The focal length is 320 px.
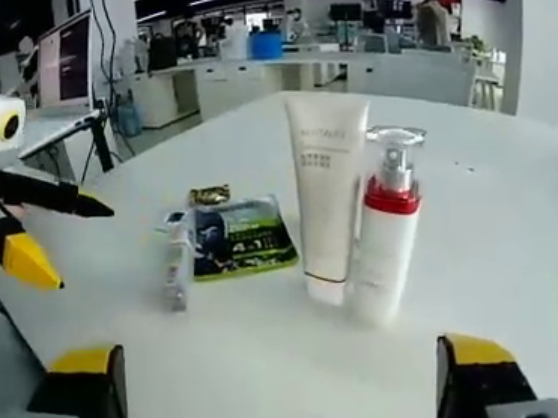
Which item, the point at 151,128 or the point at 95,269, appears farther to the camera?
the point at 151,128

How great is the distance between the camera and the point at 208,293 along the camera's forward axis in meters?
0.309

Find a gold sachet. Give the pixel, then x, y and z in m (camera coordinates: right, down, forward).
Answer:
(208, 194), at (-0.112, -0.023, 0.493)

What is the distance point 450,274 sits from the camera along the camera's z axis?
0.969ft

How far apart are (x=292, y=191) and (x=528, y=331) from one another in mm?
372

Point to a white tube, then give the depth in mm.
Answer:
(324, 193), 230 mm

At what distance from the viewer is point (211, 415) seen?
0.194 m

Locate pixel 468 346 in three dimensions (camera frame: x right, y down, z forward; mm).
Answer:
(62, 46, 83)

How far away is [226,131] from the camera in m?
0.786

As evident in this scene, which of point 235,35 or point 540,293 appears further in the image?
point 235,35

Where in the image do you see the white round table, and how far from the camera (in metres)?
[524, 281], 0.264 metres

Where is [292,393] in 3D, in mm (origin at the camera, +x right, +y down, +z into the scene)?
(10, 139, 210)

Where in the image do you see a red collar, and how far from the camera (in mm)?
[393,199], 195 mm

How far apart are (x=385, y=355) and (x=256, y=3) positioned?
19.817 feet

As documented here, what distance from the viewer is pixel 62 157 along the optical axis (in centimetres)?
171.3

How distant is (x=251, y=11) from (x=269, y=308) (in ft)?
19.570

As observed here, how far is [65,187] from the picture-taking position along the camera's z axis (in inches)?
10.32

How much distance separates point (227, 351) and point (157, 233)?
8.68 inches

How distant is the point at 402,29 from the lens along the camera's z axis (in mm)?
3762

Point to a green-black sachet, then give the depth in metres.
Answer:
(236, 235), 0.388 metres

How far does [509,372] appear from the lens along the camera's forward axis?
6.4cm
